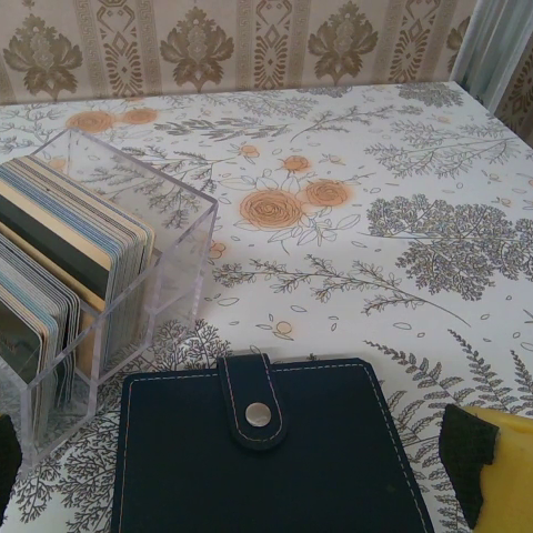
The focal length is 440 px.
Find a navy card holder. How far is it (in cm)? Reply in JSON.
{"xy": [249, 444], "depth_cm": 15.4}
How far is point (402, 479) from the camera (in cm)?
15.0
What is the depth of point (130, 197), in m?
0.206
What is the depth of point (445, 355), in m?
0.203
